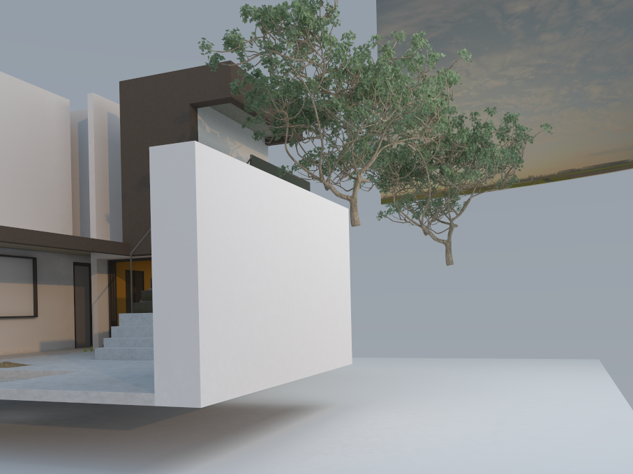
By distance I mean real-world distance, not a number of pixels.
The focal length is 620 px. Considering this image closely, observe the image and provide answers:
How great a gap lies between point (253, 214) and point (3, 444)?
400 cm

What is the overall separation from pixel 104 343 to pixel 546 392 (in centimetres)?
737

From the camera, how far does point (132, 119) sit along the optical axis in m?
13.6

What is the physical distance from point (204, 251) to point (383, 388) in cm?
646

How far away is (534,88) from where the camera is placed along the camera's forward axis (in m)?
21.3

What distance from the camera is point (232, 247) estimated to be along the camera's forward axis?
604cm

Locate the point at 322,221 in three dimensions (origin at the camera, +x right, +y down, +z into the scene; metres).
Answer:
(0.09, -0.21, 8.40)

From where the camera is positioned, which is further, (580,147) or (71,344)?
(580,147)

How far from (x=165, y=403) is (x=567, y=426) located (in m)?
4.75

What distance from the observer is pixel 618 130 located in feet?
63.0

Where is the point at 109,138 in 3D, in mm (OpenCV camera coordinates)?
(-4839, -2282, 14805)

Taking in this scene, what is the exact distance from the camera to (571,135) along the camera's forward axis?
66.6 feet

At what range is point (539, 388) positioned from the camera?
1052 cm

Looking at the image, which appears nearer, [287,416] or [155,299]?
[155,299]

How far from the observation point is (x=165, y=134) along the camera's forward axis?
13.2m

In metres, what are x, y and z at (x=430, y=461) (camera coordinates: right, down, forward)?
(1.09, 2.14, 5.68)

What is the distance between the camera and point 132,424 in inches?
315

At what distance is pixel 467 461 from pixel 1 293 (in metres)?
10.4

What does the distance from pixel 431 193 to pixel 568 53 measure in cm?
657

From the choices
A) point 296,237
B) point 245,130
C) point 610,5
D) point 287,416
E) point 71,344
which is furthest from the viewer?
point 610,5

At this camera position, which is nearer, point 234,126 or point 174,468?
point 174,468

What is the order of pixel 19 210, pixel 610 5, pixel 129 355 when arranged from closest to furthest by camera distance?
pixel 129 355 < pixel 19 210 < pixel 610 5

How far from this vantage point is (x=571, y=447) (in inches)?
240
